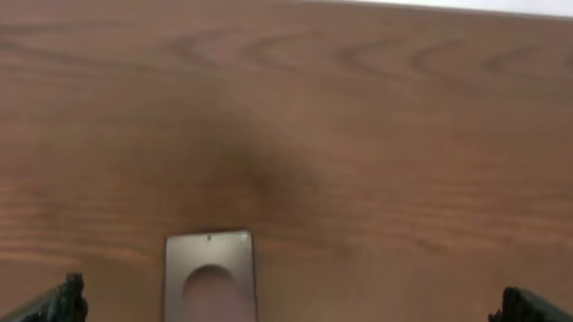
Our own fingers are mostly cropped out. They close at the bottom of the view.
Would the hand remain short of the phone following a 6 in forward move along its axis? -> yep
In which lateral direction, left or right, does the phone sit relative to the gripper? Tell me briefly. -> Left, judging by the image.
